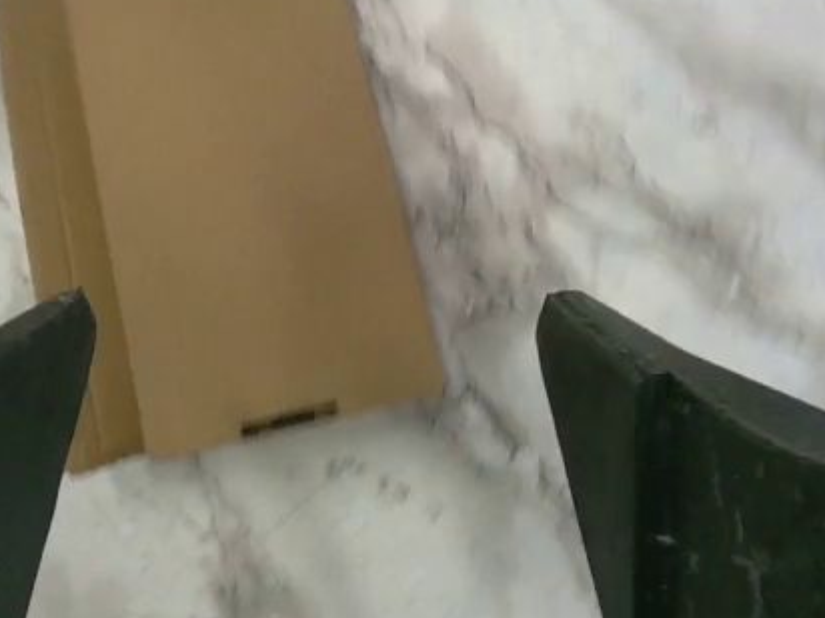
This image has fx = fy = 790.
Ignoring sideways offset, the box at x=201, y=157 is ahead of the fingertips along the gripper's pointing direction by 90 mm.
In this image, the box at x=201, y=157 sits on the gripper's left.
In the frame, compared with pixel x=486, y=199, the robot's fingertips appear lower.
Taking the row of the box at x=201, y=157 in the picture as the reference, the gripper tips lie below it.
